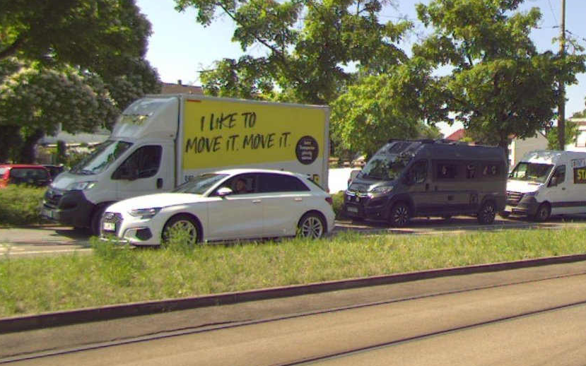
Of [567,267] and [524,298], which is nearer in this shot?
[524,298]

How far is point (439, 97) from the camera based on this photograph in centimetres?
2942

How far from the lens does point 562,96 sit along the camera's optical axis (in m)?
27.7

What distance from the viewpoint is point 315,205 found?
1364 cm

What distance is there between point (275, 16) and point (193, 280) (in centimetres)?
1318

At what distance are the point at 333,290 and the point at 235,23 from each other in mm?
14599

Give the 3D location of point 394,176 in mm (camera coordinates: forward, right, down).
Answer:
(20138, 2987, -188)

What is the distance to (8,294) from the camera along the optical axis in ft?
22.9

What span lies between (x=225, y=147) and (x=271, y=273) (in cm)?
879

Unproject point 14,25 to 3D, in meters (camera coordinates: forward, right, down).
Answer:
(18.36, -6.66, -3.69)

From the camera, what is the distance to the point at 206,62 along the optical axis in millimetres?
21004

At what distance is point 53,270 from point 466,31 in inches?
847

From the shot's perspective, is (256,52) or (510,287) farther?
(256,52)

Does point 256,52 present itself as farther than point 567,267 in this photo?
Yes

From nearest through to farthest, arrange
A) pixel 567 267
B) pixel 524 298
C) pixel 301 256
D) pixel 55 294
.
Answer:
pixel 55 294, pixel 524 298, pixel 301 256, pixel 567 267

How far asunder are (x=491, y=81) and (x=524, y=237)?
15773mm

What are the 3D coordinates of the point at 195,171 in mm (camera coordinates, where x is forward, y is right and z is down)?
(16522, -2163, -253)

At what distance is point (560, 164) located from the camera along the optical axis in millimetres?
24752

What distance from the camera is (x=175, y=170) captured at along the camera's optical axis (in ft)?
53.3

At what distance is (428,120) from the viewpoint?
2977 centimetres

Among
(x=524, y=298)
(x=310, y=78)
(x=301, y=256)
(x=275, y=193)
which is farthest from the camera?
(x=310, y=78)

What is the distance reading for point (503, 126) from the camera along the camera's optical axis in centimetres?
2738

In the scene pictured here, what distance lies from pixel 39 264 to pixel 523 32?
25528mm
